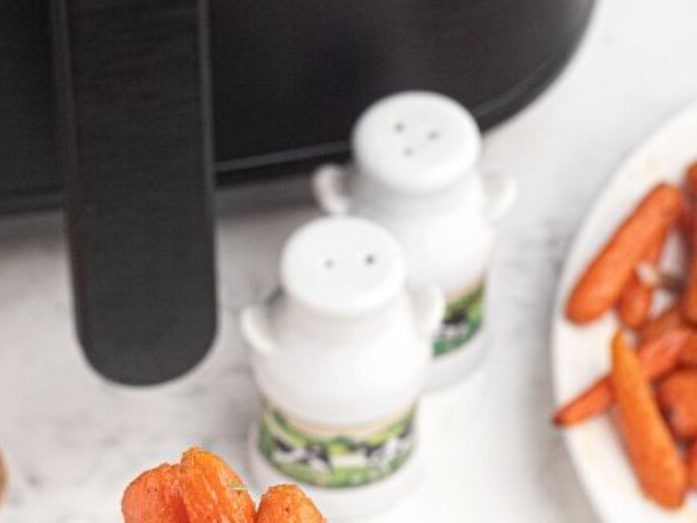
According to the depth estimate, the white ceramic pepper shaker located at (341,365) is seventy-nine centimetres from the camera.
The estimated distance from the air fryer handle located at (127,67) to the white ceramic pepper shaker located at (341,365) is ten centimetres.
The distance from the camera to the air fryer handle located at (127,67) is seventy-three centimetres.
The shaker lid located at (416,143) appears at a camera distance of eighty-one centimetres.
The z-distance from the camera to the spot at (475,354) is eighty-five centimetres.
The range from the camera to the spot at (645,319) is eighty-four centimetres.
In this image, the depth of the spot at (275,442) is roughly eighty-one centimetres.
